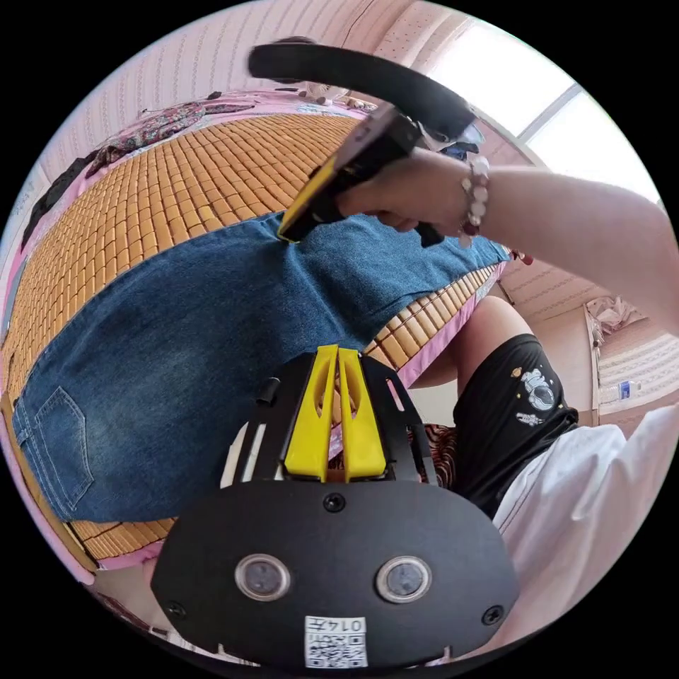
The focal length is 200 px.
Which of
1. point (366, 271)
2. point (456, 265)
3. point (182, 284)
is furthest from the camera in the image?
point (456, 265)

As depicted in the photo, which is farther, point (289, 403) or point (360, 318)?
point (360, 318)

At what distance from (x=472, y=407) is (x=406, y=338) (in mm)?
160

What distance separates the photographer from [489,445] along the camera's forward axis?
199 millimetres

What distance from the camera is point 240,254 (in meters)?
0.19

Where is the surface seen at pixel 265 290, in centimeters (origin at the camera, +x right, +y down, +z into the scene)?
(-7.4, -5.5, 18.4)

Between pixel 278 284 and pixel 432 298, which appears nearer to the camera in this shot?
pixel 278 284

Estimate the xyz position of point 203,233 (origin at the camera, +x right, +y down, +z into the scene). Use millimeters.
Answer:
(-177, -145, 195)

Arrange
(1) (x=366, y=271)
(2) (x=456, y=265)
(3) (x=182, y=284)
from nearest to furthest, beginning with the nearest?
(3) (x=182, y=284), (1) (x=366, y=271), (2) (x=456, y=265)

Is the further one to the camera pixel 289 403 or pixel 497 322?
pixel 497 322

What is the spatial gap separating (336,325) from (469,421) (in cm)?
24.4

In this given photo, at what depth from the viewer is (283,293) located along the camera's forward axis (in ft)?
0.61

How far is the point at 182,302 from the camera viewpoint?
0.515 ft

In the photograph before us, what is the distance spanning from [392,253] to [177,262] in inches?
10.69

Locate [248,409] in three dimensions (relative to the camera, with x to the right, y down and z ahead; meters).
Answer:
(-0.076, 0.052, 0.150)

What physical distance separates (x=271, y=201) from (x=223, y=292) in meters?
0.18

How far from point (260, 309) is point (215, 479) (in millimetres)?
159

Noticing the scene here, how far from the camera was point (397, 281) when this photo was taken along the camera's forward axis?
23.5 centimetres

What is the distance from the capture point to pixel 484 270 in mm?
351

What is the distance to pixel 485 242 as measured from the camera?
0.38 metres

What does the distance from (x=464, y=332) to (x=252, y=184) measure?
0.46 metres

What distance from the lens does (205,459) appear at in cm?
12.6

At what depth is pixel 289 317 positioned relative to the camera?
18.1cm
